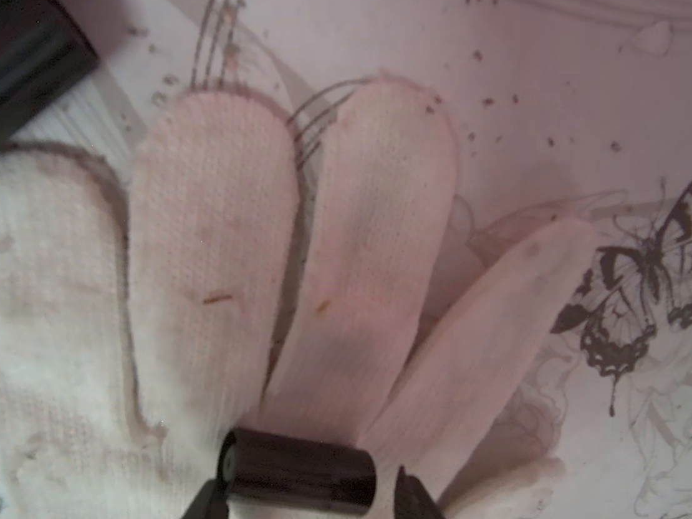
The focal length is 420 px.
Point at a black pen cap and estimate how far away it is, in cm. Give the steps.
Pixel: (298, 480)
Endpoints: (218, 460), (376, 488)
Span in pixels = sqrt((376 - 218)^2 + (488 - 460)^2) = 160 px
Physical span: about 3.5 cm
Depth = focal length * physical span / span in pixels = 420 * 3.5 / 160 = 9.2 cm
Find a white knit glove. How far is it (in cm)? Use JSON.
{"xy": [176, 290], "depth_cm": 8.8}
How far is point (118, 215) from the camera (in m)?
0.081
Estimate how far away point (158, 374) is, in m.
0.092
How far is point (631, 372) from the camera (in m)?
0.129
